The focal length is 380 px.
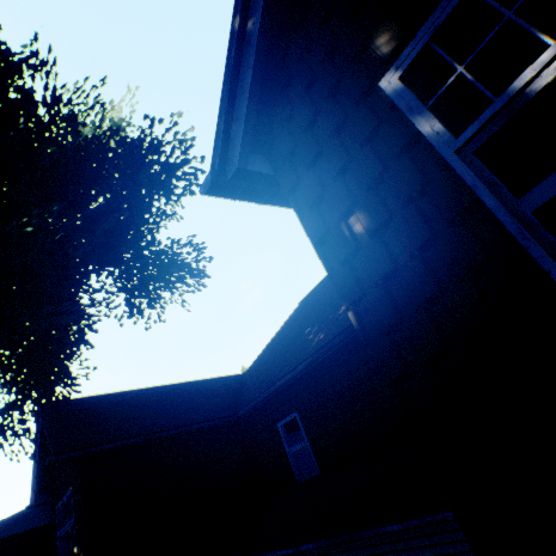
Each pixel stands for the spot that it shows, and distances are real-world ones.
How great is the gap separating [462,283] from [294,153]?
71.0 inches

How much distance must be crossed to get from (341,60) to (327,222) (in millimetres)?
1255

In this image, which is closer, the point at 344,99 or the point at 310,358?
the point at 344,99

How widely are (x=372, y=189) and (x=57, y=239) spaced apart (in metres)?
17.3

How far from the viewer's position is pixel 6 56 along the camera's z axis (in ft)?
47.8

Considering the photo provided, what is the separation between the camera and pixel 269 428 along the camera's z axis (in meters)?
11.7

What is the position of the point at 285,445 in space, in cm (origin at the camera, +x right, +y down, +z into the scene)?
(16, 470, 1108)

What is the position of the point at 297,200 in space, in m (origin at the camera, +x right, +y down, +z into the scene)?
(0.16, -0.68, 3.31)

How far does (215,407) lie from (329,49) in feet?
39.7

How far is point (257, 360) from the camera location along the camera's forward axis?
16.5m

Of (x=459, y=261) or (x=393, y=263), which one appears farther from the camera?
(x=393, y=263)

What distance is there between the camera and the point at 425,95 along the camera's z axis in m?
4.85

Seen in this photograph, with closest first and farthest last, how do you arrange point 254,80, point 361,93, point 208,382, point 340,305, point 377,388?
1. point 361,93
2. point 254,80
3. point 377,388
4. point 340,305
5. point 208,382

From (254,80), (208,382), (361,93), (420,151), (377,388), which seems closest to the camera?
(420,151)

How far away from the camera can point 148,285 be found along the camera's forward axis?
56.4ft

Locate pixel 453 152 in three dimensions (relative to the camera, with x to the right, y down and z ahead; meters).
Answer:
(1.00, -0.73, 2.27)

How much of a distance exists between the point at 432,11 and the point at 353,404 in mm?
8284

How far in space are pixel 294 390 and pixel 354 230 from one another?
8.69 metres

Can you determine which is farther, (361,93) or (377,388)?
(377,388)

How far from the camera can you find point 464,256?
2235 mm

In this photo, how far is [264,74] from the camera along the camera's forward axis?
345 cm

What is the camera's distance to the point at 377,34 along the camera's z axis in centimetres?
269

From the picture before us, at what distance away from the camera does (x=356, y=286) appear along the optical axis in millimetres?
2813
